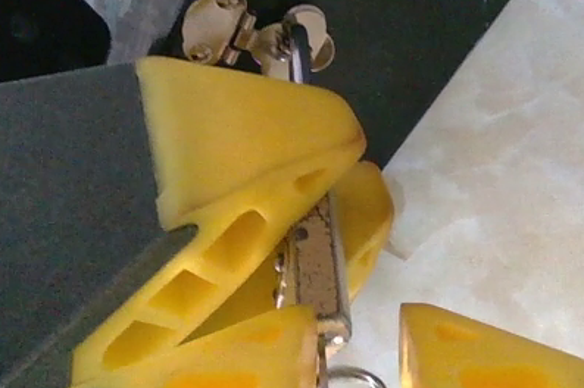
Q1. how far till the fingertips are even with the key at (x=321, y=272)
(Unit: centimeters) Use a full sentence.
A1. Counting only the direction the gripper points, the key at (x=321, y=272) is ahead of the jaw tips by 1.0 cm.

